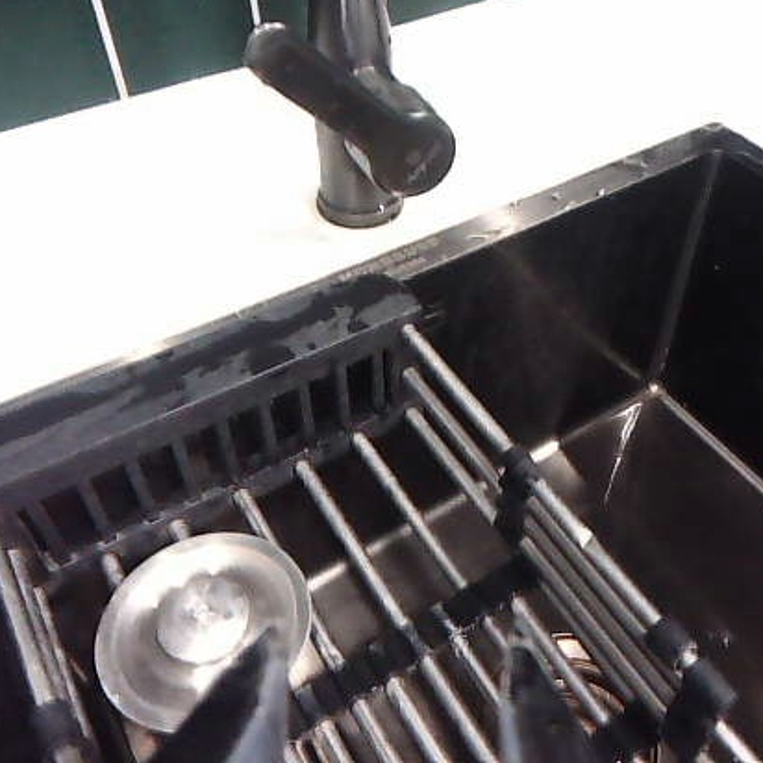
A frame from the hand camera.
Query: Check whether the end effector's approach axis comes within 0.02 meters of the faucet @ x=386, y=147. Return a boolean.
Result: False
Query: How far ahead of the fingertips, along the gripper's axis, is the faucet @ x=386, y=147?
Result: About 293 millimeters, forward only.
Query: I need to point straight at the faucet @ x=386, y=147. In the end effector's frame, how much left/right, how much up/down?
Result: Move 34 millimeters to the left and 32 millimeters down.
